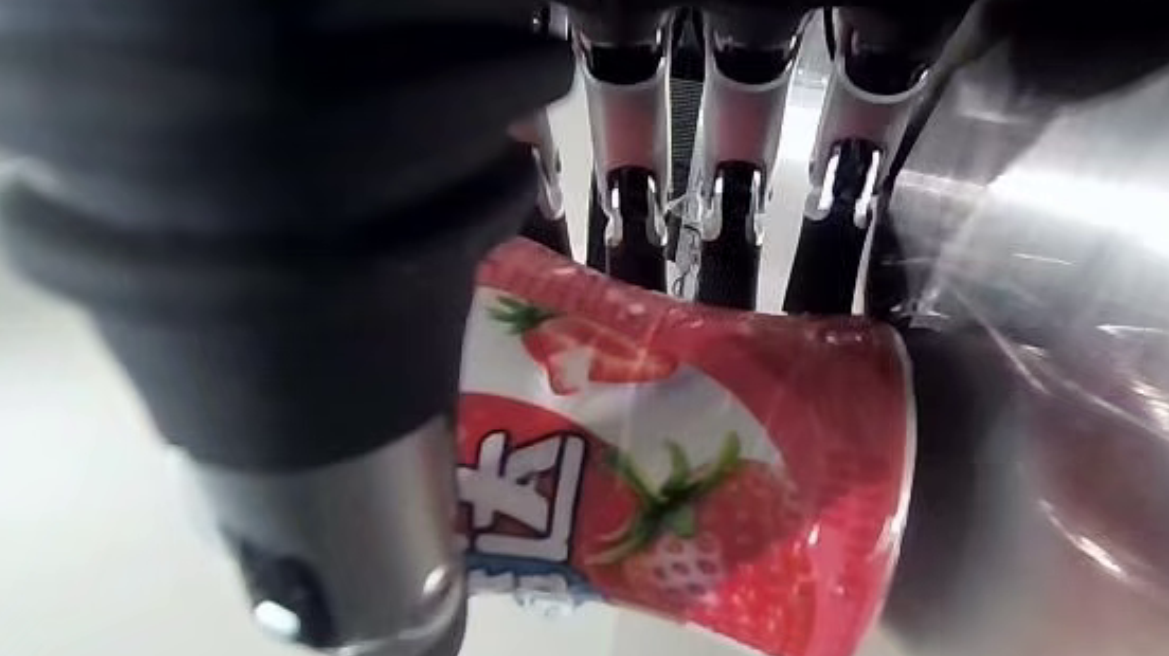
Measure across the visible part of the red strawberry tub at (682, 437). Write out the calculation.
Real size ≈ 4.5 cm
Opposite edges: (643, 609), (712, 310)
Size in pixels = √((712 − 643)² + (609 − 310)²) = 307 px
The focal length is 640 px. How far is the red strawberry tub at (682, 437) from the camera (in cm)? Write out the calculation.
Distance = focal length × real size / size in pixels = 640 × 4.5 / 307 = 9.4 cm
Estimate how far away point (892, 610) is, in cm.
16.8
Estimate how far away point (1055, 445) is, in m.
0.119
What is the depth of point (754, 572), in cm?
8.8
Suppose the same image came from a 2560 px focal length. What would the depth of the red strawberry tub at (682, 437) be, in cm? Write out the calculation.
Distance = focal length × real size / size in pixels = 2560 × 4.5 / 307 = 37.5 cm
